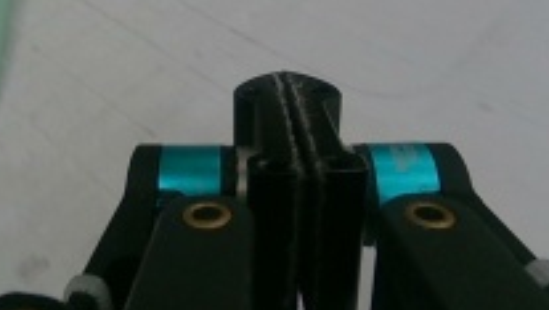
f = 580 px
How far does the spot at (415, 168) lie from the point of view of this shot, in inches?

3.1 inches

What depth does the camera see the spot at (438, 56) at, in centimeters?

21.1 centimeters

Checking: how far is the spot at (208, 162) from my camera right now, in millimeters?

83 millimeters

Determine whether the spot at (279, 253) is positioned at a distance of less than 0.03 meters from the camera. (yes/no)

no

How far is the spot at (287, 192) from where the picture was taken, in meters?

0.075 meters

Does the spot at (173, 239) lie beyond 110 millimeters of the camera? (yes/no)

no

